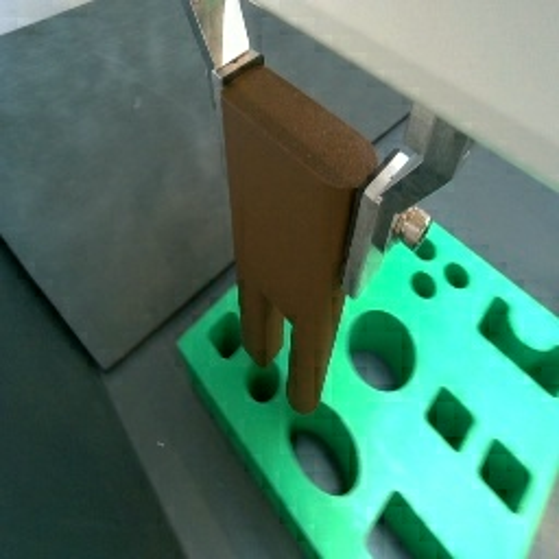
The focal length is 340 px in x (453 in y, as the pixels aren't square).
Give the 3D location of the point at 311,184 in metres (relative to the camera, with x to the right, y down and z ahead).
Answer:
(0.013, -0.024, 0.112)

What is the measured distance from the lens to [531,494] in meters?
0.211

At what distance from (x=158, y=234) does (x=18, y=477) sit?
19.3 centimetres

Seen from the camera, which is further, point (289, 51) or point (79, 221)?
point (289, 51)

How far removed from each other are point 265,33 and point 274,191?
282 mm

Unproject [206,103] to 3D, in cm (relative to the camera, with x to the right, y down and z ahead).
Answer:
(-6.5, -13.0, 33.1)

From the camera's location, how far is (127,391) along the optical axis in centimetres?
29.5

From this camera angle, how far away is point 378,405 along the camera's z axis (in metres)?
0.238

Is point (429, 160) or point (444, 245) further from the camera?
point (444, 245)

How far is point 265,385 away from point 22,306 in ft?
0.598

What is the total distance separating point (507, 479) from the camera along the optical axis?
0.769 feet

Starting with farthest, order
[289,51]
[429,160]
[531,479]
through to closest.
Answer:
[289,51]
[531,479]
[429,160]

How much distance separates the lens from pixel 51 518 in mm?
148

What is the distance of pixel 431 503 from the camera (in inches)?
8.24

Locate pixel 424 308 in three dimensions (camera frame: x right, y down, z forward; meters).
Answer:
(0.123, 0.016, 0.275)

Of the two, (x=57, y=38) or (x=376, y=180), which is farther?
(x=57, y=38)

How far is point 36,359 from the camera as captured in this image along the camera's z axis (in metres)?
0.216

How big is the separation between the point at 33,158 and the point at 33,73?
0.162 feet

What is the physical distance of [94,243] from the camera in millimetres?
287

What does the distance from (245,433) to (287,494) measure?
0.040 metres

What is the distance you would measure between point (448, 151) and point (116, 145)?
28.1cm

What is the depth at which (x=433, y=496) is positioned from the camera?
0.211 meters

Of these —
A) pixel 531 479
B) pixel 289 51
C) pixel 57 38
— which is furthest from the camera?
pixel 289 51
